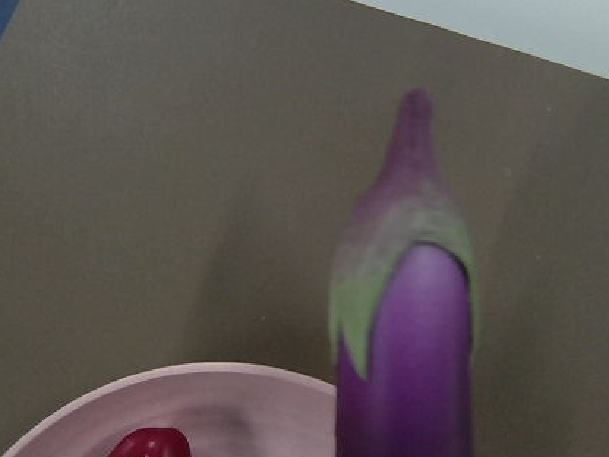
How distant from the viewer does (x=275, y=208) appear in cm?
25.5

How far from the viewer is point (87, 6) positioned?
0.920 feet

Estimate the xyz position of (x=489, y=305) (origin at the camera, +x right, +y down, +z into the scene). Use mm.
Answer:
(65, 27, 241)

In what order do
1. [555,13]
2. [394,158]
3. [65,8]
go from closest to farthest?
[394,158] < [65,8] < [555,13]

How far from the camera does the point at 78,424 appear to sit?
0.733ft

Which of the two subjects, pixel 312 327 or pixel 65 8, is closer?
pixel 312 327

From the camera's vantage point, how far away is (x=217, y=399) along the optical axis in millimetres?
227

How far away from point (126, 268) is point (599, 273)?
17.0 cm

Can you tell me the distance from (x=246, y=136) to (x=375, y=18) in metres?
0.068

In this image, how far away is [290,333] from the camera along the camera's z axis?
24.5cm

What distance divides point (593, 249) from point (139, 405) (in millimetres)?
164

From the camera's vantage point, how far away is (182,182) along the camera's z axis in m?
0.261

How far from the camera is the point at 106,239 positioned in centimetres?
26.0

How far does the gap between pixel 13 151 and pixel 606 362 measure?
236 mm

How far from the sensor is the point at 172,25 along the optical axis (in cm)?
27.5

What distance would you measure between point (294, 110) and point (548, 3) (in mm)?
180

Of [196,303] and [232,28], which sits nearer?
[196,303]

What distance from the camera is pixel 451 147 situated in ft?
0.830

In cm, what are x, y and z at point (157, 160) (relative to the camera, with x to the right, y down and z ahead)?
(-5.8, -2.7, 26.4)

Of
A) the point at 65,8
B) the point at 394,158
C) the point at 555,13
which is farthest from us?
the point at 555,13

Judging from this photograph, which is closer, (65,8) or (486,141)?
(486,141)

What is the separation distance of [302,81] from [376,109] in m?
0.031

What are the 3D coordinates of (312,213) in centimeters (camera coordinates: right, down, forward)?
(0.3, -0.6, 25.3)
